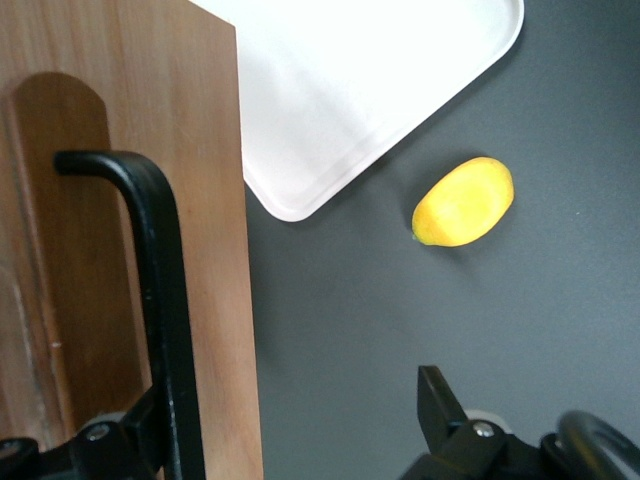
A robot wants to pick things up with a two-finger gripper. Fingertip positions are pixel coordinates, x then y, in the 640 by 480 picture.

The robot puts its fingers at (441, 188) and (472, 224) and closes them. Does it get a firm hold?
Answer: No

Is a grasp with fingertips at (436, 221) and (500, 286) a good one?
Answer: No

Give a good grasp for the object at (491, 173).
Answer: [[429, 171], [494, 236]]

